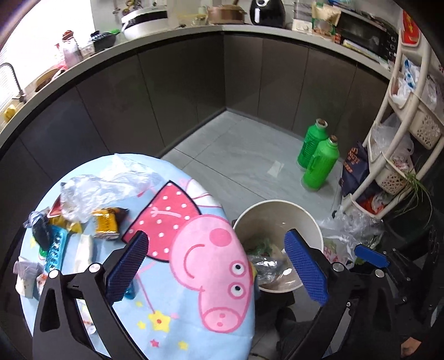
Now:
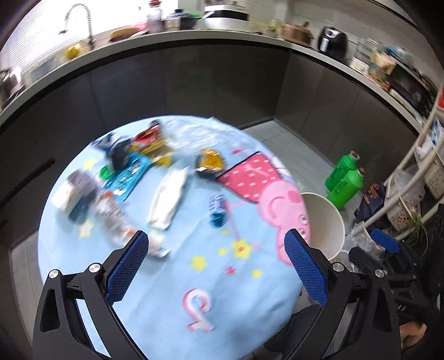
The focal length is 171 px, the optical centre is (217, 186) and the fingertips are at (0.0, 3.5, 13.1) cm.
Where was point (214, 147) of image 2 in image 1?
[104, 204]
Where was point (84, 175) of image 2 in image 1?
[21, 264]
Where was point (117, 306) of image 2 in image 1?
out of view
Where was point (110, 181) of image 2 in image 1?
[47, 259]
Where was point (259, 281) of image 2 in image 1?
[187, 353]
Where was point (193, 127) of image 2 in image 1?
[82, 185]
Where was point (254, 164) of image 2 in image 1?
[162, 204]
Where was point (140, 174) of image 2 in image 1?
[63, 247]
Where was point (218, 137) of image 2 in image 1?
[105, 190]
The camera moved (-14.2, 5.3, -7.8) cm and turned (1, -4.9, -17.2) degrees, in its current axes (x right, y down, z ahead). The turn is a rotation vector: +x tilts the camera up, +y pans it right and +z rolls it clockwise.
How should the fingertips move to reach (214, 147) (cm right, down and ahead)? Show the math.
Match in image 1: (104, 204)
Lens distortion: too large to triangulate
Depth ≈ 29.5 cm
Right of the camera ≈ -0.5 cm
Down from the camera ≈ -6.9 cm
Offset = (right, down, depth) - fingertips = (-0.5, -6.9, 29.5) - (0.0, 3.5, 13.1) = (-0.5, -10.4, 16.4) cm
Between the fingers? no
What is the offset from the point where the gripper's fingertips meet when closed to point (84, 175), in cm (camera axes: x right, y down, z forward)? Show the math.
Match in image 1: (21, 264)
Lens distortion: too large to triangulate
Depth ≈ 21.9 cm
Right of the camera ≈ -22.0 cm
Down from the camera ≈ -1.8 cm
Offset = (right, down, depth) - fingertips = (-22.0, -1.8, 21.9) - (0.0, 3.5, 13.1) = (-22.0, -5.3, 8.8) cm
Between the fingers? no
